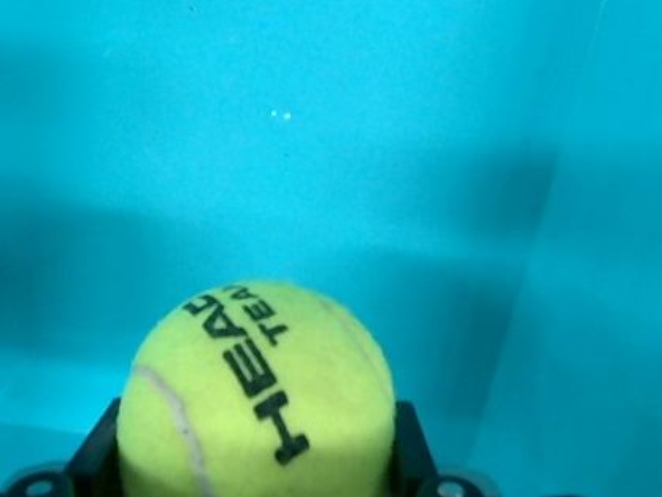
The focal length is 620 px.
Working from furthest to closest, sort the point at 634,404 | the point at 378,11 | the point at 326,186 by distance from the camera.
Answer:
the point at 326,186, the point at 378,11, the point at 634,404

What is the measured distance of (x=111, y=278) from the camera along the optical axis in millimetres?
251

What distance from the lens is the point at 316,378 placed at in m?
0.131

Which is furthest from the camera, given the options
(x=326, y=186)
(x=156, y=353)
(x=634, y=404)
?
(x=326, y=186)

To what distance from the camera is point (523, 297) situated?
0.262m

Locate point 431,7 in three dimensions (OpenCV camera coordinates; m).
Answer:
(0.037, -0.090, 0.225)

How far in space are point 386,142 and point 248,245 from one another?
0.229ft

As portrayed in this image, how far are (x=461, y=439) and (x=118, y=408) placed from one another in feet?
0.634

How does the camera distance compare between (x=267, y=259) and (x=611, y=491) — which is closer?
(x=611, y=491)

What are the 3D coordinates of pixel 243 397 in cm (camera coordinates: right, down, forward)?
(-1.8, 3.0, 12.6)

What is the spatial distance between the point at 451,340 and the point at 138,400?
174 mm

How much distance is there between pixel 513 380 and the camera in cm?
26.2

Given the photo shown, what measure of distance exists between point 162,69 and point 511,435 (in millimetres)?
201

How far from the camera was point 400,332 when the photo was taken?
27.4 centimetres

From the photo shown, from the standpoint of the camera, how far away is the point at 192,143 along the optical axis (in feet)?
0.768

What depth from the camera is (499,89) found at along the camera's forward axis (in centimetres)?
23.8

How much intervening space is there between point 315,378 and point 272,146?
12.8 centimetres

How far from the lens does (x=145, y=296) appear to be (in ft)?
0.838

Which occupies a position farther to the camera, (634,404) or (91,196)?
(91,196)

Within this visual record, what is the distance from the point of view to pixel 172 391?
0.420ft

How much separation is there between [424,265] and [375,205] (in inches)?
1.38

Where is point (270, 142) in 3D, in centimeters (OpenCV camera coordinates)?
(-2.4, -4.2, 23.7)
